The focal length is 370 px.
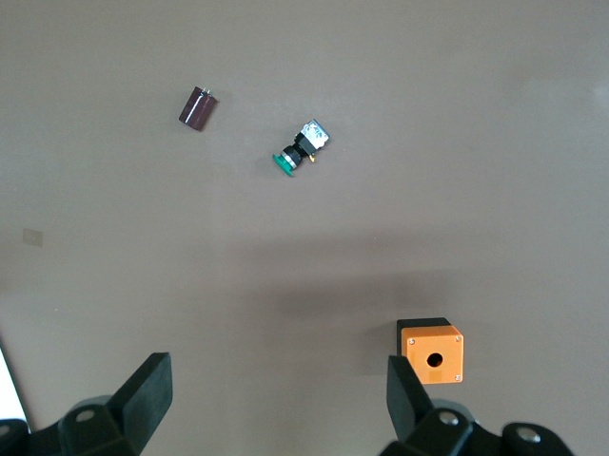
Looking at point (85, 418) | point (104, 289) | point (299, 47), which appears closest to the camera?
point (85, 418)

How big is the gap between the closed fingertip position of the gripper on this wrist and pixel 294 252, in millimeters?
384

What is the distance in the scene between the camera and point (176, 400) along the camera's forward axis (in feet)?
1.927

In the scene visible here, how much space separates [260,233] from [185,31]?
11.68 inches

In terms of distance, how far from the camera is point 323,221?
539 mm

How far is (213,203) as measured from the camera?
1.761 feet

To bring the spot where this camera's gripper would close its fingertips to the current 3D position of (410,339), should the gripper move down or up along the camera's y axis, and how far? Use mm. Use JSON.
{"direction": "down", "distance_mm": 91}

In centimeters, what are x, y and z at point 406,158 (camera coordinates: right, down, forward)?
(14.2, -10.2, 52.3)

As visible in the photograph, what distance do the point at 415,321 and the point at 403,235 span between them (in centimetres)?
13.4

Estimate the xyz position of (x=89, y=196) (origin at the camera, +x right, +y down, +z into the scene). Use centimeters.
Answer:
(-31.9, -4.9, 53.7)

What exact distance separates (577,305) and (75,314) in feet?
2.528

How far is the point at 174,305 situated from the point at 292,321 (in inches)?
7.18

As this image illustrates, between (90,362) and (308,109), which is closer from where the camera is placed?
(308,109)

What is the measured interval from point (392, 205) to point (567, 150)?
0.851ft

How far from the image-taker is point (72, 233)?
54.6cm

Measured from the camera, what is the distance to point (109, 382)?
1.914ft

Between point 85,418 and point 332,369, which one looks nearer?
point 85,418

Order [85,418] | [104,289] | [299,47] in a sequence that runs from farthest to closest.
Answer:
[104,289]
[299,47]
[85,418]

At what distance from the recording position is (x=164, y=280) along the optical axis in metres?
0.556

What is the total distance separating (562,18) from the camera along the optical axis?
49.2 centimetres

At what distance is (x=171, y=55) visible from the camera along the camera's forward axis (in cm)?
50.5

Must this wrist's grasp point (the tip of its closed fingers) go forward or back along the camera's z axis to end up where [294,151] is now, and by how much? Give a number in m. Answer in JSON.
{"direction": "forward", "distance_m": 0.337}

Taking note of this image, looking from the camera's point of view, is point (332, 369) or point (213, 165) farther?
point (332, 369)

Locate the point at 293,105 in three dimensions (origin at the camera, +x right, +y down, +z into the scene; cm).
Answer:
(-1.9, -17.3, 51.3)

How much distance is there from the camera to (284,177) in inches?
20.83

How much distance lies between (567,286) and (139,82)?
69.4cm

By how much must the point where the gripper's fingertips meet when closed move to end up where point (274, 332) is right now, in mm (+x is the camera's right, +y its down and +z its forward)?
(-39, 100, 404)
